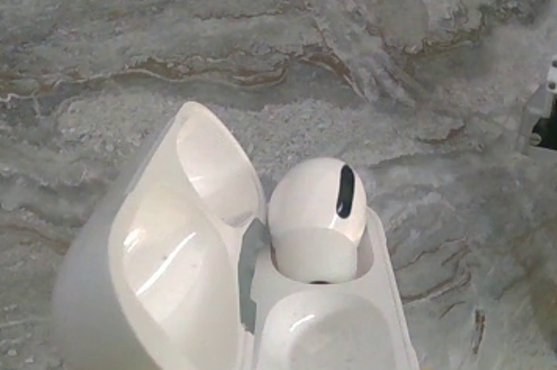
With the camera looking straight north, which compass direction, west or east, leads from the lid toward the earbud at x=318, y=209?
east
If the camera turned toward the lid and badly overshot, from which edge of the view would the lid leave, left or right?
right
